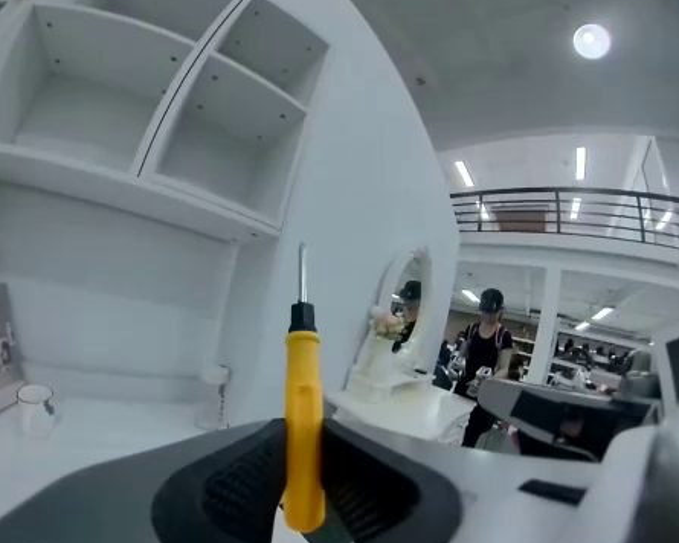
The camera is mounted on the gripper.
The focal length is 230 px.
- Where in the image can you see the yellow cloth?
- There isn't a yellow cloth in this view.
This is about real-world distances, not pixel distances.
- What's the distance between pixel (397, 150) and pixel (186, 427)? Answer in a sentence.
- The distance of pixel (397, 150) from pixel (186, 427) is about 155.7cm.
- Find the screwdriver. Give the pixel, then the depth in cm.
- (301, 420), 9.3cm
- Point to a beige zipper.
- I can't find the beige zipper in this picture.
